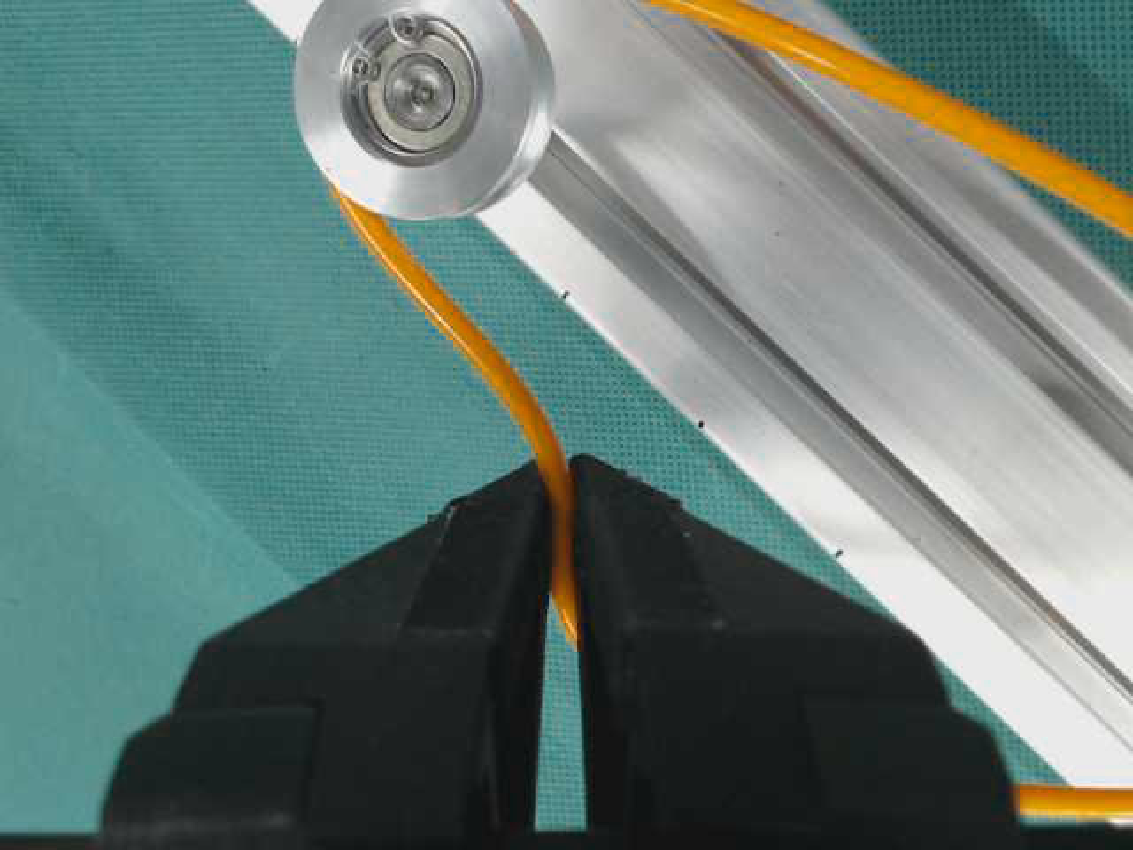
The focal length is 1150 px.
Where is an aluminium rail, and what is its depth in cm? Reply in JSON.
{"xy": [797, 301], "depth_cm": 18.1}
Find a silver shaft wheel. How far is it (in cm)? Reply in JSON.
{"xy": [422, 98], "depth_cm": 14.5}
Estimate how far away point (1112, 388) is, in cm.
17.7
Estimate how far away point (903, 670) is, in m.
0.08
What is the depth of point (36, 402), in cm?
24.3
